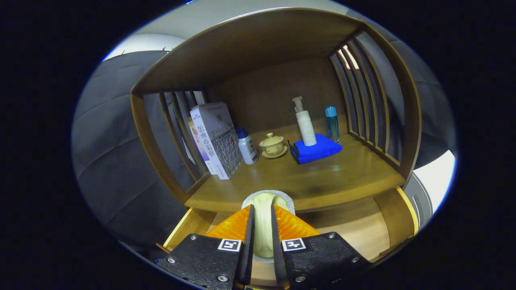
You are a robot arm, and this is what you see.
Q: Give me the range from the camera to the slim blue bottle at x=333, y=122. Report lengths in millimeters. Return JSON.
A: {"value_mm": 358}
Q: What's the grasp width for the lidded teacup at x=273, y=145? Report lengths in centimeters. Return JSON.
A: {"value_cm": 7.4}
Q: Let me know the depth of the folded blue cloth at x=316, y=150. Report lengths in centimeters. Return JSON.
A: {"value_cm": 35.3}
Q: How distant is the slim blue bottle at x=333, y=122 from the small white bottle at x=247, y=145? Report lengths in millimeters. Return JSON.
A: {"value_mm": 280}
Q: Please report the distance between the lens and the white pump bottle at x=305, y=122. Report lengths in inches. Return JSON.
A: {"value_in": 15.4}
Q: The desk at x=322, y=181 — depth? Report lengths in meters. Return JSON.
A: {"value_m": 0.252}
